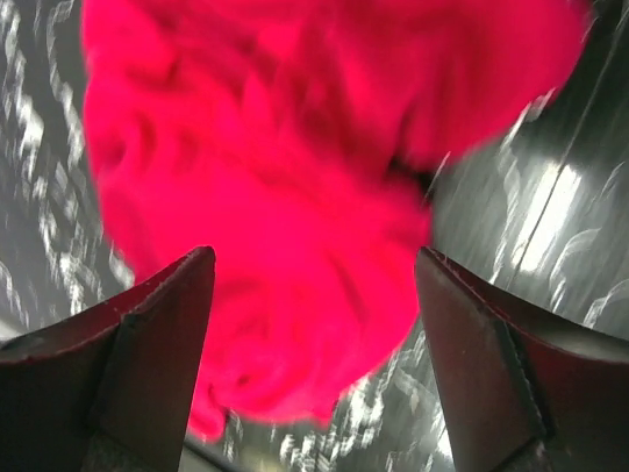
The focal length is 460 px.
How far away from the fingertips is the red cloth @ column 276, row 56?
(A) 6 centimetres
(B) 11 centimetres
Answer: B
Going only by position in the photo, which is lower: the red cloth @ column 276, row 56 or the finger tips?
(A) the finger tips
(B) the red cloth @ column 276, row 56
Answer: A
